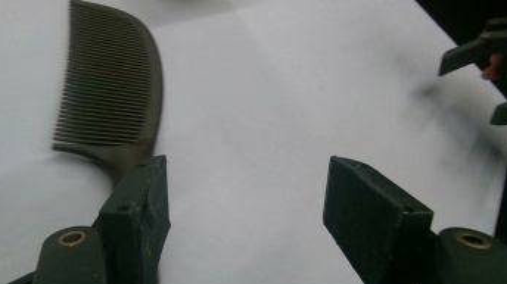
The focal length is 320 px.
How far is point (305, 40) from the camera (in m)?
0.292
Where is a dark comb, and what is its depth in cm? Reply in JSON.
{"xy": [112, 89], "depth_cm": 17.3}
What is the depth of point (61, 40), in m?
0.175
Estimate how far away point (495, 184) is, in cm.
34.8
